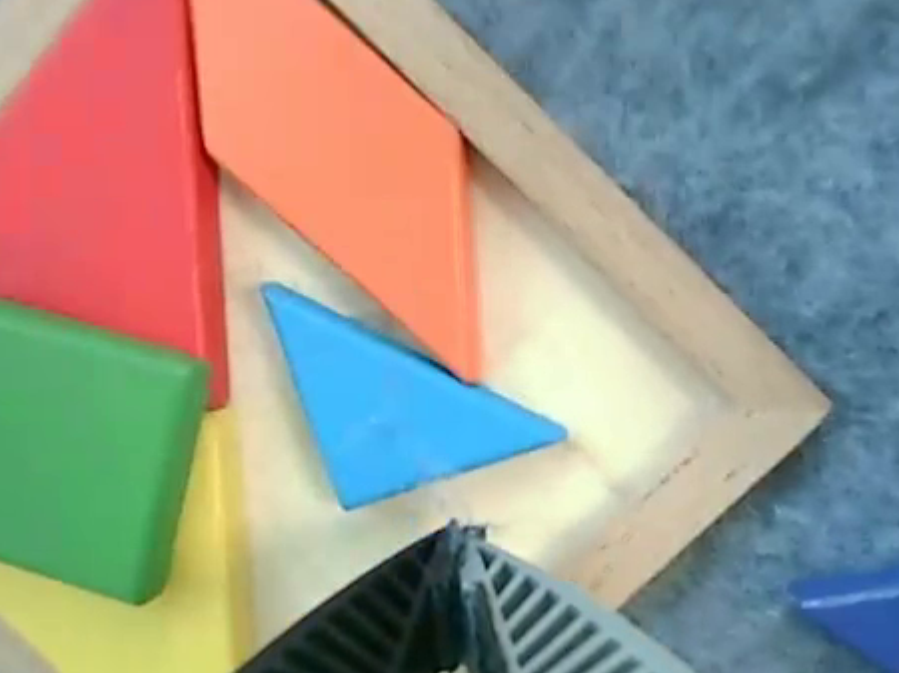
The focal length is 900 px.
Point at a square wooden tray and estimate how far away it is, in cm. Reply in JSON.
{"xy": [710, 340], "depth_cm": 12.0}
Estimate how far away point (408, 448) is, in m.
0.126
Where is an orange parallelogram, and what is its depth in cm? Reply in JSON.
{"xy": [340, 144], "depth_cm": 11.9}
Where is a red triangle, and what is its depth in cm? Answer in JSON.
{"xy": [72, 200], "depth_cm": 12.4}
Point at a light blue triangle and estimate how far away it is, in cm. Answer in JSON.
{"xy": [388, 412], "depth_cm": 12.6}
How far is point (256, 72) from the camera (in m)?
0.119
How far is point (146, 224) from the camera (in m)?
0.124
